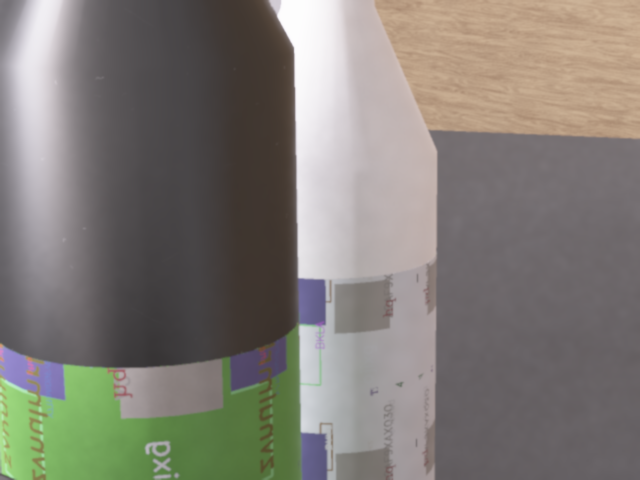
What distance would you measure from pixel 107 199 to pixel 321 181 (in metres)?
0.12

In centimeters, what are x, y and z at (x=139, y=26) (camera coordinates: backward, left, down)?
(-34.7, 4.5, -5.3)

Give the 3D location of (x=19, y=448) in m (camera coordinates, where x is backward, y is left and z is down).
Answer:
(-0.383, 0.083, 0.057)

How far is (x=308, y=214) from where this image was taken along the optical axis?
0.46 meters

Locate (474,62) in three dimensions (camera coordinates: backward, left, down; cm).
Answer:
(-386.4, -42.8, -49.2)

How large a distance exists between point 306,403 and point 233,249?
125mm

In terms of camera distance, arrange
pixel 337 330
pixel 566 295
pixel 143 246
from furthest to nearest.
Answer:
1. pixel 566 295
2. pixel 337 330
3. pixel 143 246

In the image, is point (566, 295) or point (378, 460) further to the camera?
point (566, 295)

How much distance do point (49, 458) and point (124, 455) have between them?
22 mm

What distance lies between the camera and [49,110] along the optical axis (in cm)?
35.0

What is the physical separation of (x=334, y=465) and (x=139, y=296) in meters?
0.15

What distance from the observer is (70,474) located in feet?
1.22

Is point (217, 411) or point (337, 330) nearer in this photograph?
point (217, 411)

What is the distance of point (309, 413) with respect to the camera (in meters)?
0.48

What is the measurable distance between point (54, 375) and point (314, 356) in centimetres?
12.4

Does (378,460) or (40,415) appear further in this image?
(378,460)

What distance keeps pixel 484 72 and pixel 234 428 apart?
11.572 ft

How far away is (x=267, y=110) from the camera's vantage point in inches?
14.41

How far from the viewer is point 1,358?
1.260 feet

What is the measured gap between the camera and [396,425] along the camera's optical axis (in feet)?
1.59

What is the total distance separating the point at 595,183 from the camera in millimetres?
1370

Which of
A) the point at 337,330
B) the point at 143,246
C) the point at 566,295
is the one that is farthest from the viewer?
the point at 566,295

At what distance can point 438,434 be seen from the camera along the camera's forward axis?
731 millimetres
